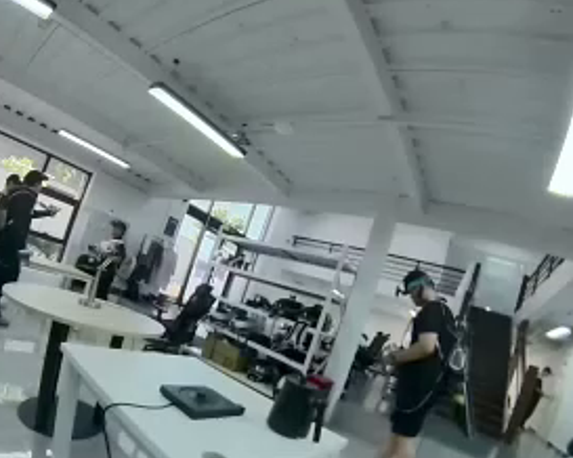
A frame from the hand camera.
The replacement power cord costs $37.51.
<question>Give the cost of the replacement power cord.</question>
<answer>$37.51</answer>
<question>Tell me if the spot at pixel (561, 299) is farther away than the spot at pixel (376, 82). Return a boolean.</question>
<answer>true</answer>
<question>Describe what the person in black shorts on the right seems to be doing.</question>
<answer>They are standing with head-mounted gear on and their hands held in front of them, possibly operating or testing equipment.</answer>
<question>From the camera's point of view, is the table at (154, 419) more than 5 feet away? Return a boolean.</question>
<answer>false</answer>
<question>Okay, how far behind the kettle at (294, 406) does the spot at pixel (168, 173) sit (feet)?</question>
<answer>14.3</answer>
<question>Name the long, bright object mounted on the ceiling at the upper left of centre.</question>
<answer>A strip light</answer>
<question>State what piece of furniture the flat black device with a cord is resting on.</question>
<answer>The white rectangular table</answer>
